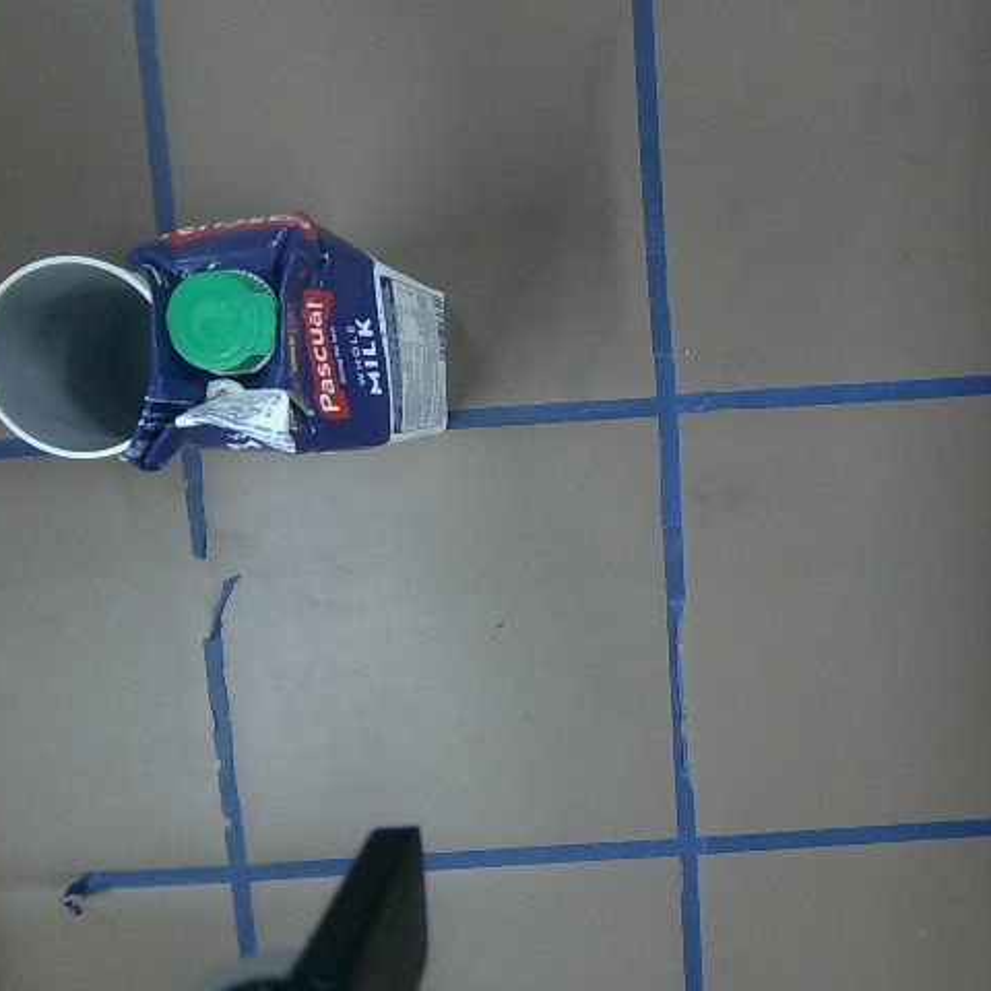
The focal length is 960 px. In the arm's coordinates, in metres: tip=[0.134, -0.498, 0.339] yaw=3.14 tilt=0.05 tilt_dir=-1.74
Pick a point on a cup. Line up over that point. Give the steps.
Cup: pixel (56, 356)
Going straight down, the gripper lands at: (658, 565)
Offset right in the image ≈ -0.275 m
Offset up in the image ≈ 0.111 m
Image right, in the arm's axes = (cos(yaw), sin(yaw)) = (cos(3.14), sin(3.14)) = (-1.000, 0.002)
Image up, in the arm's axes = (-sin(yaw), cos(yaw)) = (-0.002, -1.000)
Move = offset right × image right + offset up × image up = -0.275 × (-1.000, 0.002) + 0.111 × (-0.002, -1.000) = (0.275, -0.112) m
Target = tip + move = (0.134, -0.498) + (0.275, -0.112) = (0.409, -0.610) m
Distance to move = √(0.275² + (-0.112)²) = 0.297 m
Already lined up (within 0.02 m)? 0.297 ≥ 0.02, so no
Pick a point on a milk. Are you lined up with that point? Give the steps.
Milk: pixel (294, 343)
Going straight down, the gripper lands at: (658, 565)
Offset right in the image ≈ -0.118 m
Offset up in the image ≈ 0.099 m
Image right, in the arm's axes = (cos(yaw), sin(yaw)) = (cos(3.14), sin(3.14)) = (-1.000, 0.002)
Image up, in the arm's axes = (-sin(yaw), cos(yaw)) = (-0.002, -1.000)
Move = offset right × image right + offset up × image up = -0.118 × (-1.000, 0.002) + 0.099 × (-0.002, -1.000) = (0.118, -0.099) m
Target = tip + move = (0.134, -0.498) + (0.118, -0.099) = (0.252, -0.597) m
Distance to move = √(0.118² + (-0.099)²) = 0.154 m
Lined up (within 0.02 m)? 0.154 ≥ 0.02, so no
